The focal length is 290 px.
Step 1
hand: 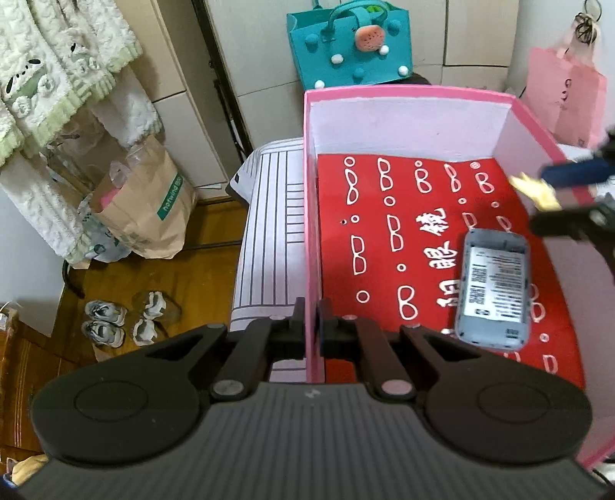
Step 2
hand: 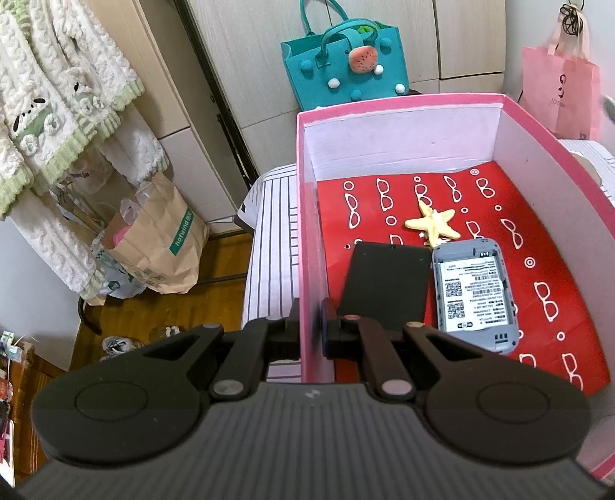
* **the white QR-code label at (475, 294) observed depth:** 7.2 inches
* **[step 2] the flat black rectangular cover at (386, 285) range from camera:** 8.2 inches
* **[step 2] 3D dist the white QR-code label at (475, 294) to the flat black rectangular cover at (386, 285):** 2.7 inches
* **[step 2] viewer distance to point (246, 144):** 34.7 inches
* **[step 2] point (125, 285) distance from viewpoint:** 35.6 inches
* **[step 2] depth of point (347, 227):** 10.2 inches
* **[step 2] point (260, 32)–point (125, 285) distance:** 37.8 inches
